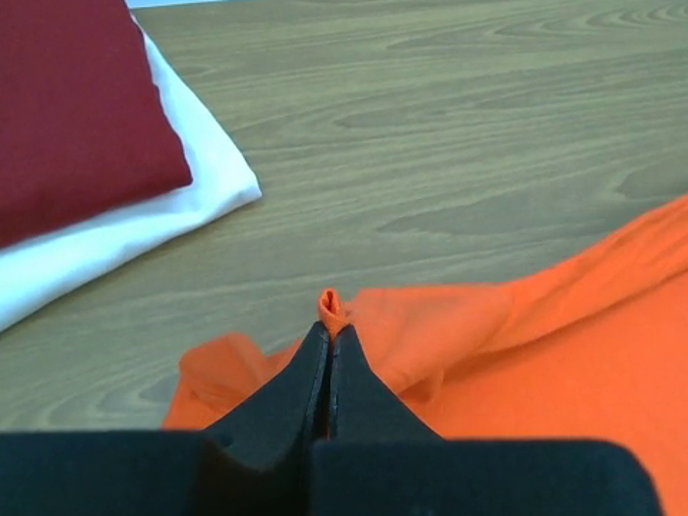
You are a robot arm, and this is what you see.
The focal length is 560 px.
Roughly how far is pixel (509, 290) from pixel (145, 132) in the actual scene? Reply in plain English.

Taking depth into account, pixel (509, 290) and pixel (145, 132) are 9.6 inches apart.

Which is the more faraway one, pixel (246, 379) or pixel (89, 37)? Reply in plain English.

Comparing pixel (246, 379) with pixel (89, 37), the object at greater depth is pixel (89, 37).

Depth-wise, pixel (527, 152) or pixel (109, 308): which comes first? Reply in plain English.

In the depth comparison of pixel (527, 152) and pixel (109, 308), the closer one is pixel (109, 308).

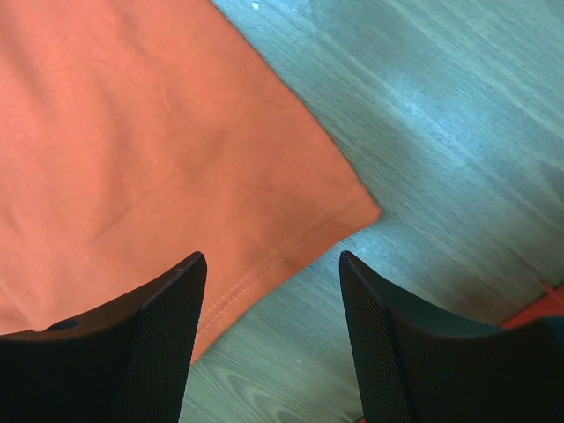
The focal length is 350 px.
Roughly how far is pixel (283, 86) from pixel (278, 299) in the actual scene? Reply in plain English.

Taking depth into account, pixel (283, 86) and pixel (278, 299) are 4.5 inches apart.

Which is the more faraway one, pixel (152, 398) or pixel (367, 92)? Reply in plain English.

Comparing pixel (152, 398) with pixel (367, 92), the object at greater depth is pixel (367, 92).

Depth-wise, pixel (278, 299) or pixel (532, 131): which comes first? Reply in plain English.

In the depth comparison of pixel (278, 299) and pixel (532, 131), the closer one is pixel (532, 131).

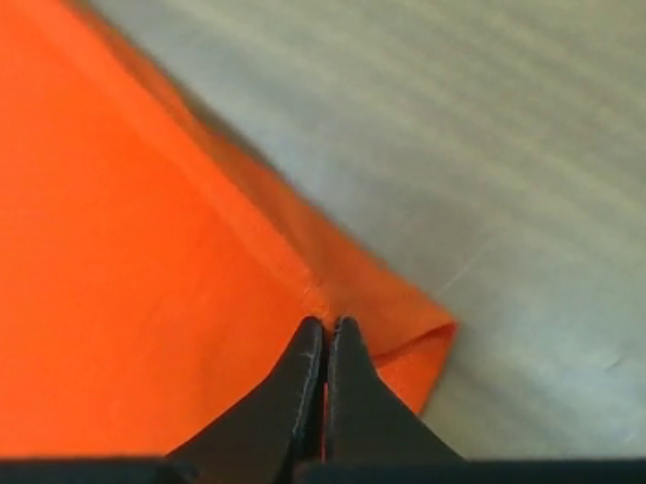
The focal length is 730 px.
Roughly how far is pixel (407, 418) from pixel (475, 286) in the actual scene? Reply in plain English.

Taking depth into account, pixel (407, 418) and pixel (475, 286) are 4.9 inches apart.

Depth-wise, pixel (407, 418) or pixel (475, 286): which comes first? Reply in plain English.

In the depth comparison of pixel (407, 418) and pixel (475, 286), the closer one is pixel (407, 418).

